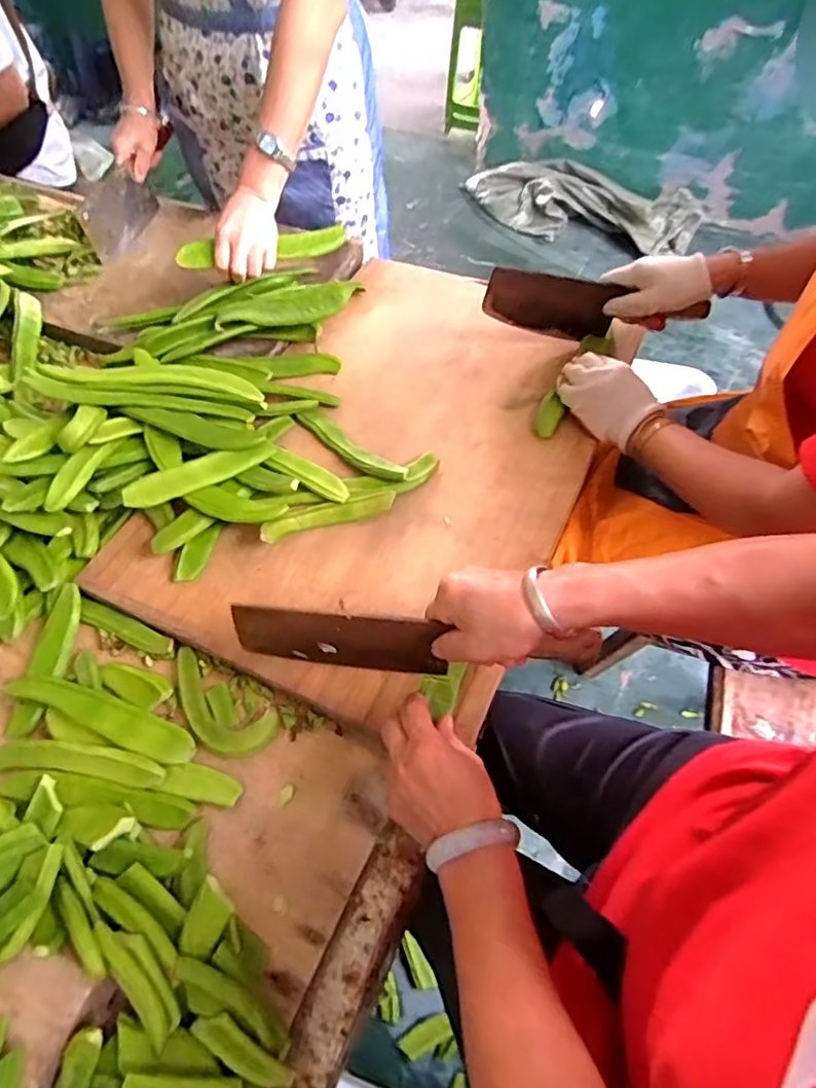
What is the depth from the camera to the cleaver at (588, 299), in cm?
72.9
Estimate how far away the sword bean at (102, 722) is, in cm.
51.6
